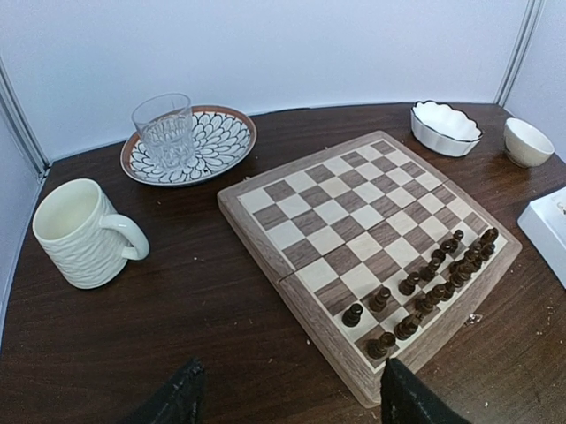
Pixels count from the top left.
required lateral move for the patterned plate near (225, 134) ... Left
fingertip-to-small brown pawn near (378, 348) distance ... 15.4 cm
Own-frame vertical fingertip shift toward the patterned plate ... Up
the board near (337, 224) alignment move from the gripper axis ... 4.7 cm right and 5.1 cm down
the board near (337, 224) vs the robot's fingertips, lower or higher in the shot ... Higher
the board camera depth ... 32.3 cm
